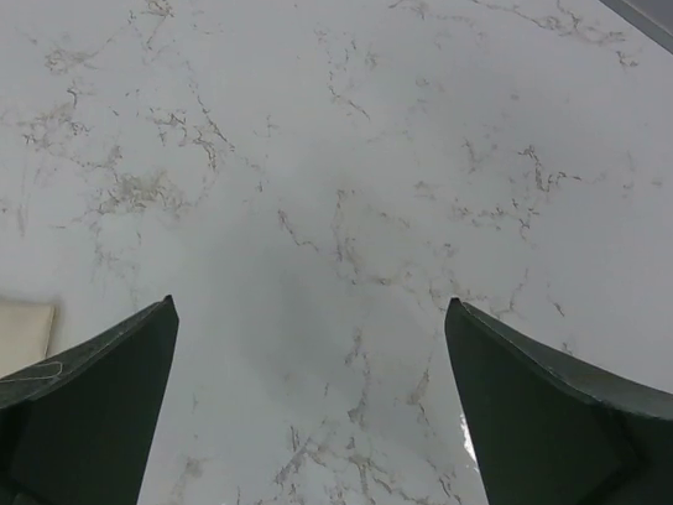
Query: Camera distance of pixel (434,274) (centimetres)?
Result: approx. 22.8 cm
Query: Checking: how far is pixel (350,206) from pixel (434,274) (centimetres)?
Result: approx. 5.2 cm
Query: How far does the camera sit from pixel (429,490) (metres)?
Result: approx. 0.206 m
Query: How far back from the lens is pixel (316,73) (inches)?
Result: approx. 10.2 in
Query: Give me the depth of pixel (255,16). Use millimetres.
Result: approx. 272 mm
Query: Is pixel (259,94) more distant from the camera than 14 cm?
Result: yes
